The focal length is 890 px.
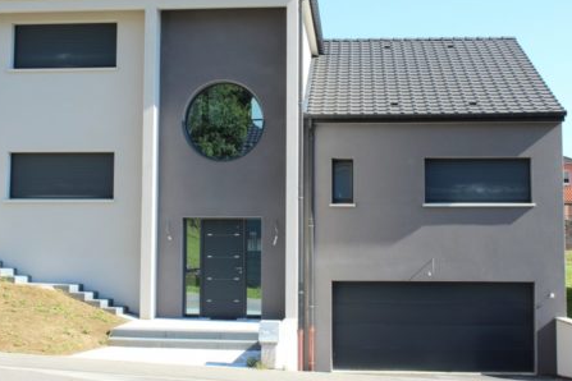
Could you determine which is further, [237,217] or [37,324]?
[237,217]

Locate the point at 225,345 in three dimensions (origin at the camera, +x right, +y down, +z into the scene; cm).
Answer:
(-109, 281, 1608)

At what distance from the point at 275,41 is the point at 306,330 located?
6.10 meters

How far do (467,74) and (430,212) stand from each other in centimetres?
404

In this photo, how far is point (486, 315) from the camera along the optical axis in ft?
62.4

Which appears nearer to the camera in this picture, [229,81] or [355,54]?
[229,81]

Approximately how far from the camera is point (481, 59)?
2207 centimetres

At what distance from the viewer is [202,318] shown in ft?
60.0

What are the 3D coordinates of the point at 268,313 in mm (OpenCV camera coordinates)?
(-369, 2529, 18245)

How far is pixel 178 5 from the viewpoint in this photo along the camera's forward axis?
1835 centimetres

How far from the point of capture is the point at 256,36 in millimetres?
18689

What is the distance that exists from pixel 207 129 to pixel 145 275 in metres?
3.35

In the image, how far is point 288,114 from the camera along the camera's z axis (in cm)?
1797

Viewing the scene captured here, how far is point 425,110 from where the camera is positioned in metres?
19.3

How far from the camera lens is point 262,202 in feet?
60.9

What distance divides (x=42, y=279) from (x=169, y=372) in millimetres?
6827

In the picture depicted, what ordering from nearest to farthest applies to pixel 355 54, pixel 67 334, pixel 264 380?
pixel 264 380 → pixel 67 334 → pixel 355 54

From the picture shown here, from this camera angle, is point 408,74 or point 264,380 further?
point 408,74

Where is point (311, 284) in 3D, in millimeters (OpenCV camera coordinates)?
(542, 1997, 18927)

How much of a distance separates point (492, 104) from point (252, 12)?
558 centimetres

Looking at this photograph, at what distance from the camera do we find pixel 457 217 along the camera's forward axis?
18955 millimetres

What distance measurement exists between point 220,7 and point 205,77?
59.5 inches

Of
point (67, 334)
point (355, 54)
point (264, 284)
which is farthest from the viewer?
point (355, 54)
